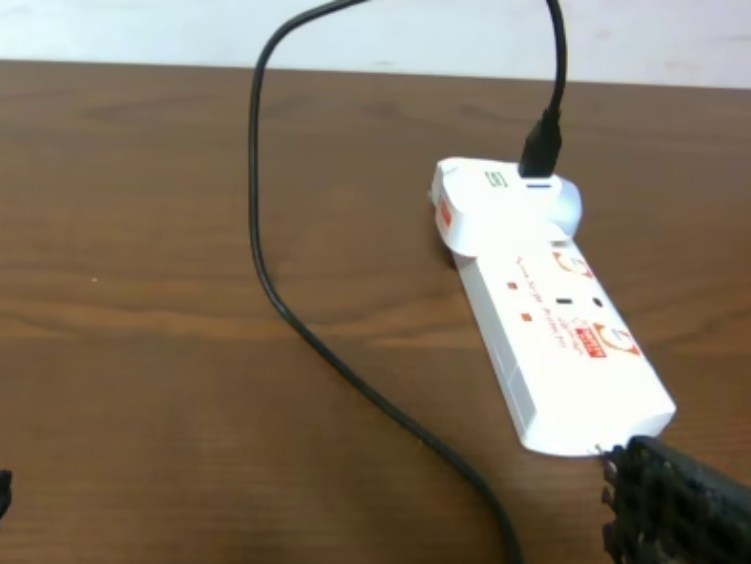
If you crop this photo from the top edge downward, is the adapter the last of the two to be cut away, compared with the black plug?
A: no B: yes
B: yes
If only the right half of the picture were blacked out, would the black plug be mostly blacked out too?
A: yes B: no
A: yes
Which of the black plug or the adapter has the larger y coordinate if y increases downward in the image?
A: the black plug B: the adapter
B: the adapter
